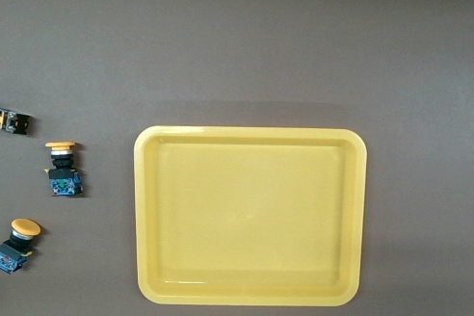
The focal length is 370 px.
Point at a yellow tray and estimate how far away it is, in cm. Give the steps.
Pixel: (144, 219)
Endpoints: (136, 214), (363, 218)
Span in the image = √((363 − 136)² + (218 − 214)²) = 227 px
True span ≈ 33.3 cm
Depth = focal length × true span / span in the image = 370 × 33.3 / 227 = 54.3 cm
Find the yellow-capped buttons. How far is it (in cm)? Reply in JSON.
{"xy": [16, 246], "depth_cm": 54.7}
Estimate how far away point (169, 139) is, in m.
0.540
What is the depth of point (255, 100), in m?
0.545
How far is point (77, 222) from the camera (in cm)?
57.1
